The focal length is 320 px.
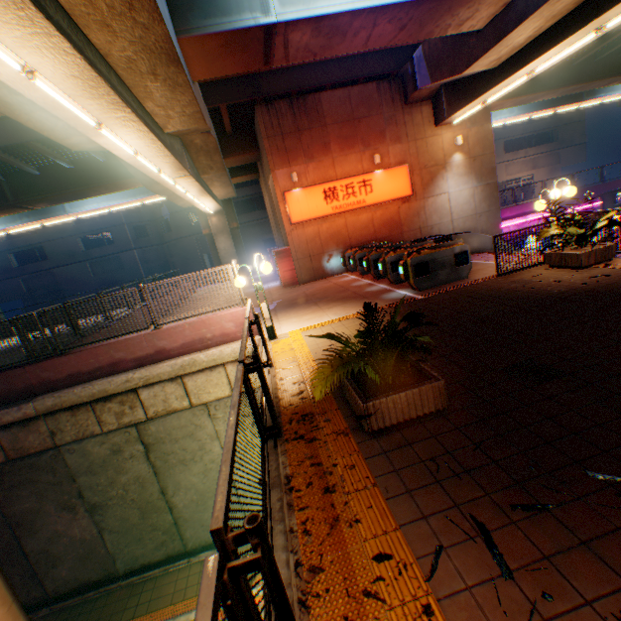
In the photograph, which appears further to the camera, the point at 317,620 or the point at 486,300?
the point at 486,300

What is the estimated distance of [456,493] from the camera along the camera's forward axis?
9.18ft

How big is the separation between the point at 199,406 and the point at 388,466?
279 inches

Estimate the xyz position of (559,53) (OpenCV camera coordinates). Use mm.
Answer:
(8189, -8453, 10352)

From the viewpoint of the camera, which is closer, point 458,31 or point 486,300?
point 486,300

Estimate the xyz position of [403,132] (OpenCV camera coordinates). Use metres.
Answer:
(4.81, -9.23, 16.38)

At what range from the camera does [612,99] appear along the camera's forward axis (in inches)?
1118

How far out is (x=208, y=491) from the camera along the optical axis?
9610 millimetres

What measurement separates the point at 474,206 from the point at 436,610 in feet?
64.0

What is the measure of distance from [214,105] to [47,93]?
405 inches

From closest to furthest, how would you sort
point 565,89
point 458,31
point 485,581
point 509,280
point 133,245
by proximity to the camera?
point 485,581 → point 509,280 → point 458,31 → point 565,89 → point 133,245

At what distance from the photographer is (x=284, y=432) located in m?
4.30

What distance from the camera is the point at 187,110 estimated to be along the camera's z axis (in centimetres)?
953

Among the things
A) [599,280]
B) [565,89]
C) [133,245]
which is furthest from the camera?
[133,245]

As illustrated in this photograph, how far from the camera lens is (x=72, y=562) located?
9.36 metres

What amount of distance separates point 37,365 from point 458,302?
10942mm

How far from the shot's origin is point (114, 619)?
342 inches

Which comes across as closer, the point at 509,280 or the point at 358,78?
the point at 509,280

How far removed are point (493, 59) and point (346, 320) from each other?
435 inches

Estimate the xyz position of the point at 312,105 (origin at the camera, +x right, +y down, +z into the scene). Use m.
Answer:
(0.13, -10.00, 15.45)

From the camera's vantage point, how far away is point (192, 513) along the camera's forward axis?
9670 mm

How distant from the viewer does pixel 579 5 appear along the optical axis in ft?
29.3

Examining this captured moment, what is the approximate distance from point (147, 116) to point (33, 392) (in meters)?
8.06
